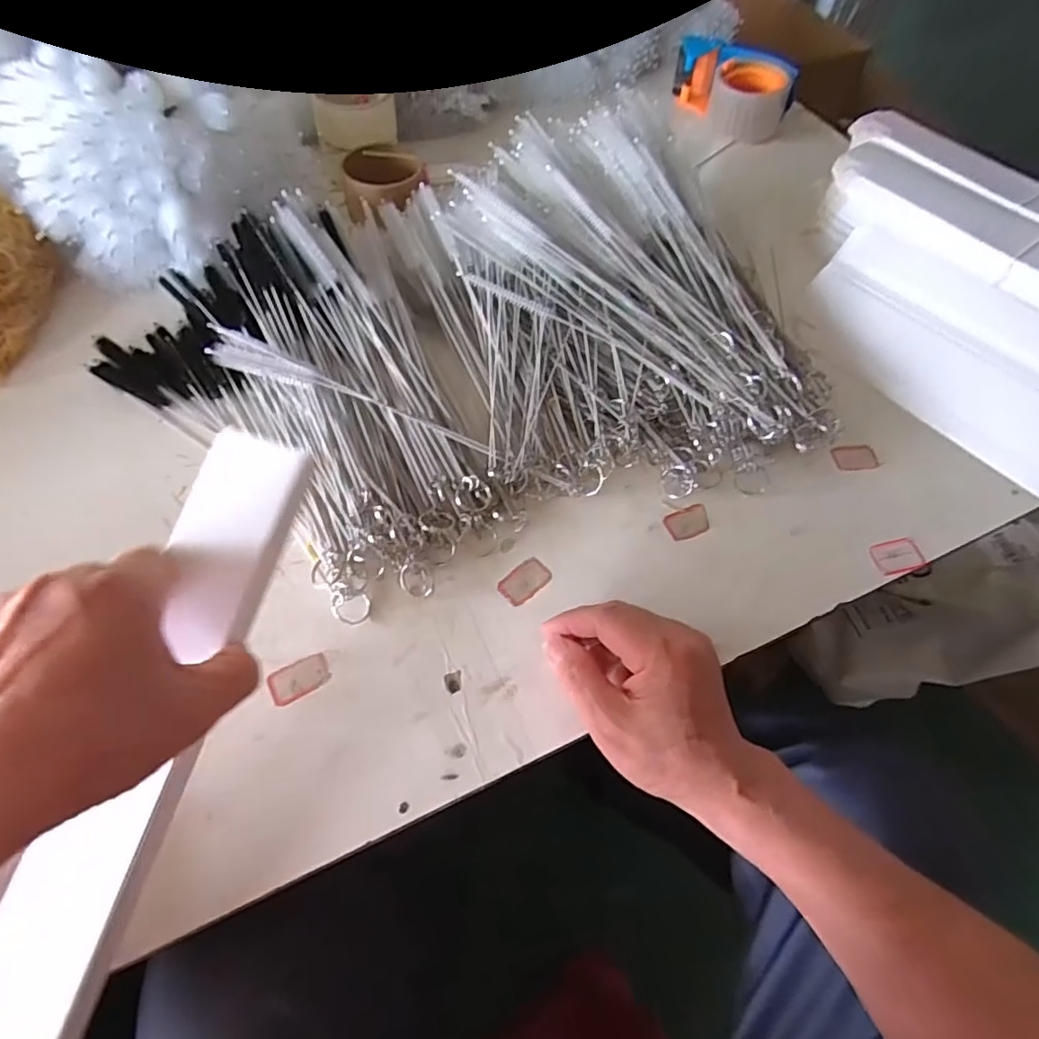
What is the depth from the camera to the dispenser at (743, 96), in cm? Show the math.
Opposite edges: (674, 74), (794, 100)
Actual size across the line of sight ≈ 15.3 cm
Size in the image = √((794 - 674)² + (100 - 74)²) = 123 px
Focal length ≈ 590 px
Distance from the camera = focal length × actual size / size in the image = 590 × 15.3 / 123 = 73.4 cm
